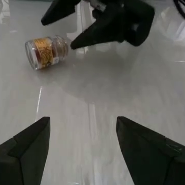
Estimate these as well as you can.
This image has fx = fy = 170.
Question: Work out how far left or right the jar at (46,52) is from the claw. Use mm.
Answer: 41 left

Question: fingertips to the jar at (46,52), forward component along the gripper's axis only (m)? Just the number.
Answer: 0.139

